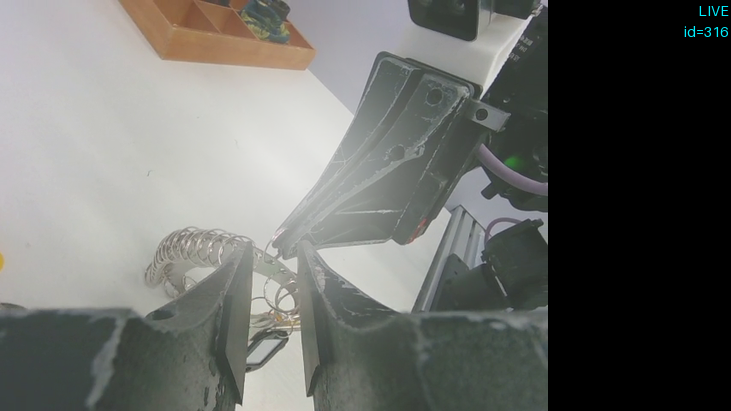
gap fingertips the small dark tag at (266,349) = 78 millimetres.
